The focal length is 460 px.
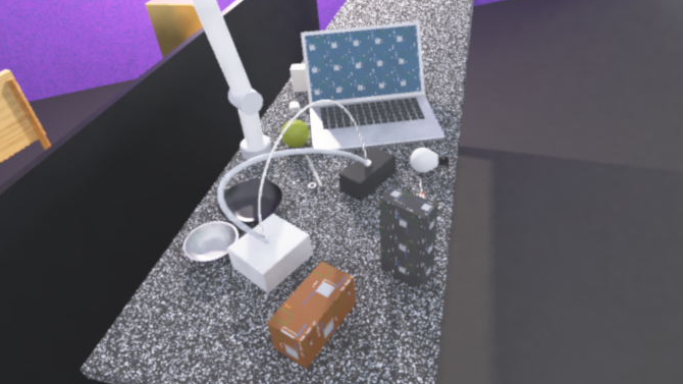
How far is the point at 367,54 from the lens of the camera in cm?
122.7

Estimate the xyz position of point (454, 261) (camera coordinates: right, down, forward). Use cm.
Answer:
(48.5, 29.7, 197.5)

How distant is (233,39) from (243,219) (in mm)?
814

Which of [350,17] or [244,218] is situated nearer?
[244,218]

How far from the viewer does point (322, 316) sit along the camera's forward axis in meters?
0.673

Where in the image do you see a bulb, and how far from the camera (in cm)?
(427, 160), 97.9 cm

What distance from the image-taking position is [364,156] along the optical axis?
3.256ft

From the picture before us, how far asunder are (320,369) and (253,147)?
0.563 meters

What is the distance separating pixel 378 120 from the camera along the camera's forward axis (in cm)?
116.7

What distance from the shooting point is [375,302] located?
76.7 cm

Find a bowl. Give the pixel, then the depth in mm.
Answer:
(248, 198), 985 mm

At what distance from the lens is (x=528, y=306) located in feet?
5.843

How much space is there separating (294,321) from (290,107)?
0.706 meters

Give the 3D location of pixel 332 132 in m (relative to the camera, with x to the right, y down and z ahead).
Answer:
(-0.021, -0.148, 1.141)

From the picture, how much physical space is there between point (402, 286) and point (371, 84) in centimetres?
64.7

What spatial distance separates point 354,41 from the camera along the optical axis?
3.999 feet

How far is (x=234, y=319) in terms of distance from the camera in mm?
762

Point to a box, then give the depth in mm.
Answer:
(408,236), 714 mm
